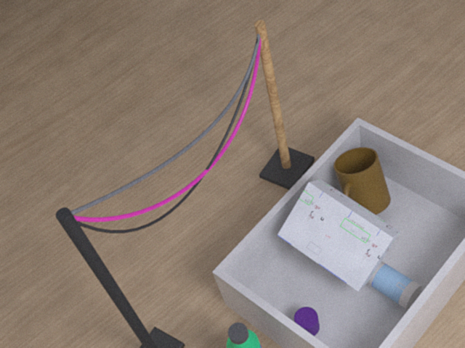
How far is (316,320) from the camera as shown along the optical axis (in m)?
1.166

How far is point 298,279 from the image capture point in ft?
4.135

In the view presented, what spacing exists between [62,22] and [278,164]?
768mm

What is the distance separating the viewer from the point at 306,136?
57.34 inches

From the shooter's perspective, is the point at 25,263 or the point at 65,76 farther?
the point at 65,76

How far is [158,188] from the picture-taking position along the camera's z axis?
144.2 centimetres

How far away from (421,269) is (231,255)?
13.21 inches

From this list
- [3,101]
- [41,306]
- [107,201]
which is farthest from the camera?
[3,101]

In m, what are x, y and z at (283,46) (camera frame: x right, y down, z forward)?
(0.118, -0.294, 1.628)

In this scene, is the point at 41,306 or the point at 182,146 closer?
the point at 41,306

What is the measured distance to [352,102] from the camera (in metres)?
1.489

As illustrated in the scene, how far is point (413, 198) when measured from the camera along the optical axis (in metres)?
1.319

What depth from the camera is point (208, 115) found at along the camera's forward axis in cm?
154.0

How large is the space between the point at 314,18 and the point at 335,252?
713 mm

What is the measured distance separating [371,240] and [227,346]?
281 millimetres

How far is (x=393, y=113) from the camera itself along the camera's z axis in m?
1.453

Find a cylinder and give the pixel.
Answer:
(307, 320)

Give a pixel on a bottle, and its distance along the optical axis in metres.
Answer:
(395, 285), 1.172 metres

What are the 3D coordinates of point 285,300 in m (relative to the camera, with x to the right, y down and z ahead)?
(0.093, 0.222, 1.240)
